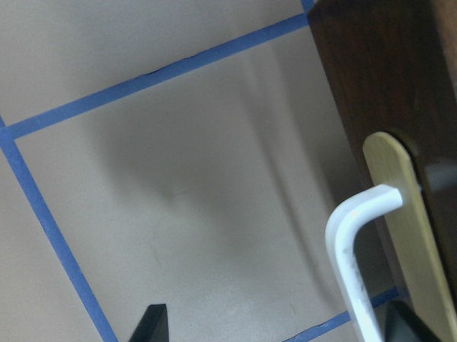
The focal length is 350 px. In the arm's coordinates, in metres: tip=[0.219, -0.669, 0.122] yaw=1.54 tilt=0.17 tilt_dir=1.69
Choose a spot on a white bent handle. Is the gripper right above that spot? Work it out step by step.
White bent handle: at (381, 199)
Where the gripper would land: (237, 242)
Error right in the image ≈ 0.055 m
Error up in the image ≈ 0.048 m
Image right, in the arm's axes = (cos(yaw), sin(yaw)) = (cos(1.54), sin(1.54)) = (0.031, 1.000)
Image up, in the arm's axes = (-sin(yaw), cos(yaw)) = (-1.000, 0.031)
Move = error right × image right + error up × image up = 0.055 × (0.031, 1.000) + 0.048 × (-1.000, 0.031) = (-0.046, 0.056) m
New position = tip + move = (0.219, -0.669) + (-0.046, 0.056) = (0.173, -0.613) m
Distance to move = √((-0.046)² + 0.056²) = 0.072 m
Lined up (within 0.02 m)? 0.072 ≥ 0.02, so no
